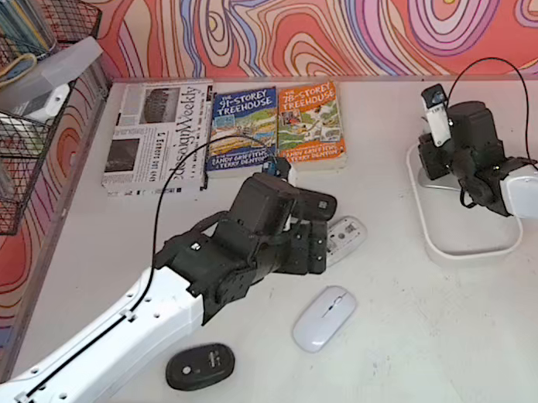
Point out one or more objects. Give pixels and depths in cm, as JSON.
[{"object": "black round mouse", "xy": [199, 367], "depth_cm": 82.2}, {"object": "blue 91-storey treehouse book", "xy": [253, 113], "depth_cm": 113.6}]
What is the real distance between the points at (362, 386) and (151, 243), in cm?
43.7
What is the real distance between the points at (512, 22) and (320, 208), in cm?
55.2
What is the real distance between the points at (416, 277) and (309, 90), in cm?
44.0
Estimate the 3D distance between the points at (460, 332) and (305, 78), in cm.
63.7
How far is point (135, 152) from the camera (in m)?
1.056
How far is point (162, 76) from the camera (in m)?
1.253
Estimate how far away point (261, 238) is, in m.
0.620
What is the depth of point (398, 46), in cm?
120.5
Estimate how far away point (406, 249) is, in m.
0.973
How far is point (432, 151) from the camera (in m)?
0.908
